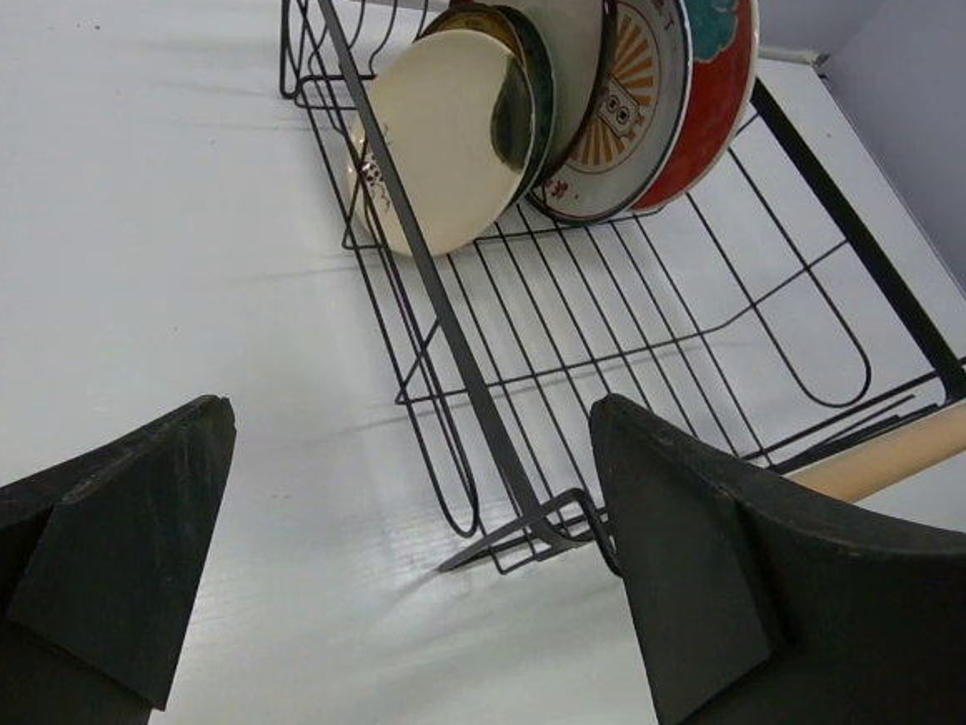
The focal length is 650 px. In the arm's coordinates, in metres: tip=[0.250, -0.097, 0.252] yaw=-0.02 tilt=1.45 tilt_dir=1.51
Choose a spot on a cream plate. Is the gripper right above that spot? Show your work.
Cream plate: at (453, 104)
Going straight down, the gripper lands at: (292, 593)
Error right in the picture ≈ 0.062 m
Error up in the picture ≈ 0.288 m
Picture right, in the arm's axes = (cos(yaw), sin(yaw)) = (cos(-0.02), sin(-0.02)) = (1.000, -0.020)
Picture up, in the arm's axes = (-sin(yaw), cos(yaw)) = (0.020, 1.000)
Move = error right × picture right + error up × picture up = 0.062 × (1.000, -0.020) + 0.288 × (0.020, 1.000) = (0.068, 0.287) m
Goal = tip + move = (0.250, -0.097) + (0.068, 0.287) = (0.318, 0.190) m
Distance to move = √(0.068² + 0.287²) = 0.295 m
Lined up (within 0.02 m)? 0.295 ≥ 0.02, so no
